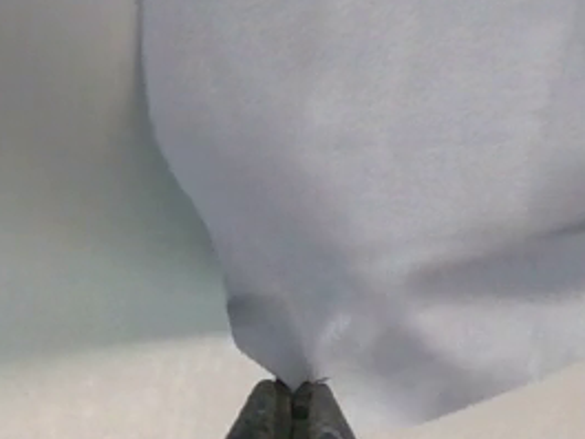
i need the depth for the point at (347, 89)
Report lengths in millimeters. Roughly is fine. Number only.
152
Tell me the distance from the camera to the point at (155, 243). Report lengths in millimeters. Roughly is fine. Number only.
149
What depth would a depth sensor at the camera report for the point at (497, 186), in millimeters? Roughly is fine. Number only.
172
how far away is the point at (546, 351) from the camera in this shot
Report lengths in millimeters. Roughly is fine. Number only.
192
